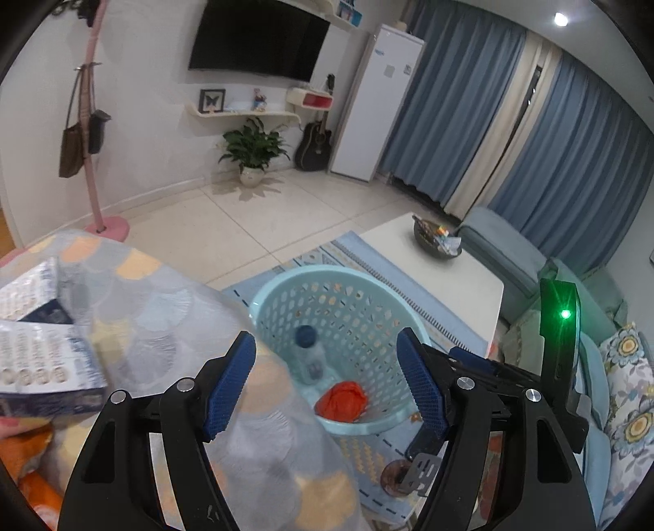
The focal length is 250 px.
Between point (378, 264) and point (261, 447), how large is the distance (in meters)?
0.804

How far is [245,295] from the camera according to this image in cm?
62.1

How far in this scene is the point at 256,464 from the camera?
125 mm

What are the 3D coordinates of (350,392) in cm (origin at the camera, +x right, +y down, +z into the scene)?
(4.4, 22.9, 43.5)

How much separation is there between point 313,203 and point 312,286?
1607mm

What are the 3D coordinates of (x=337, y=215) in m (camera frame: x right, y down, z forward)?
(0.072, -0.417, 1.882)

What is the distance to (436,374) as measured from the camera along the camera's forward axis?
78 mm

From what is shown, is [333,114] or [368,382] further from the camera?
[333,114]

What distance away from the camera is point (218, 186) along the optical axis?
1.720 m

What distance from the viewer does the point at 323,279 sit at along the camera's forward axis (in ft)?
1.347

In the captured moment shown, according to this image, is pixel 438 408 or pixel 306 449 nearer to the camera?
pixel 438 408

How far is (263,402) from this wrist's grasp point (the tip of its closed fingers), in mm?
80

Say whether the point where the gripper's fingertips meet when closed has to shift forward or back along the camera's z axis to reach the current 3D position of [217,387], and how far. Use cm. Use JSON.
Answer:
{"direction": "back", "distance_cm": 5.8}

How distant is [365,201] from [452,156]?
1.077 metres

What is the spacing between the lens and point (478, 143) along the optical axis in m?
1.912

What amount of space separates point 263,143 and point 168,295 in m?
1.701

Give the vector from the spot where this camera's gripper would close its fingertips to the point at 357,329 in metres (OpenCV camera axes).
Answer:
(0.056, 0.077, 0.337)

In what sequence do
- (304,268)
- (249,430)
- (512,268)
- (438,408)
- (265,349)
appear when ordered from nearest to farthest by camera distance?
1. (438,408)
2. (249,430)
3. (265,349)
4. (304,268)
5. (512,268)

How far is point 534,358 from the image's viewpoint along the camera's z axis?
2.774ft

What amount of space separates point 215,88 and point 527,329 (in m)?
2.444

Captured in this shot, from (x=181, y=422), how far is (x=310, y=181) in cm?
232.8

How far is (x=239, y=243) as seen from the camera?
1.346 m

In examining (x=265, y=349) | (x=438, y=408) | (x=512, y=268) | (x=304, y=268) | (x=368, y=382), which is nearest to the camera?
(x=438, y=408)

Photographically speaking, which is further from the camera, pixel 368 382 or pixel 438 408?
pixel 368 382

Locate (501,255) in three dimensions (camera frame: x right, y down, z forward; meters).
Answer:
(1.104, -0.096, 1.324)

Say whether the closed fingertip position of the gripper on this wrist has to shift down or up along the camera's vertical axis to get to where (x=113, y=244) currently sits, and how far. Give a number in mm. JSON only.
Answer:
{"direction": "up", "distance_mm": 64}

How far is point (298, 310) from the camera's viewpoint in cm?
43.0
